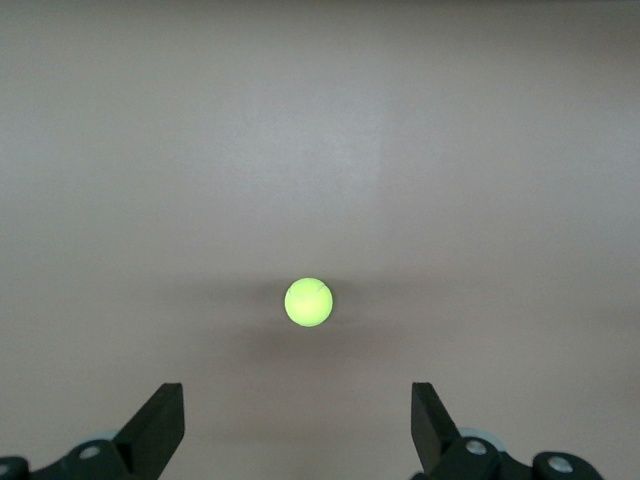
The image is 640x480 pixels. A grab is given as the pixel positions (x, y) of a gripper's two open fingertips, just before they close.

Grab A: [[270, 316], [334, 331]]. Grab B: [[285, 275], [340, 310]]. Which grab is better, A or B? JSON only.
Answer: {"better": "B", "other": "slips"}

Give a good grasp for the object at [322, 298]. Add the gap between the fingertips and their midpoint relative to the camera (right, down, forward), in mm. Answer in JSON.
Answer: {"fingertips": [[278, 298], [339, 302]], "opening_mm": 83, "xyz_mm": [-20, 76, 529]}

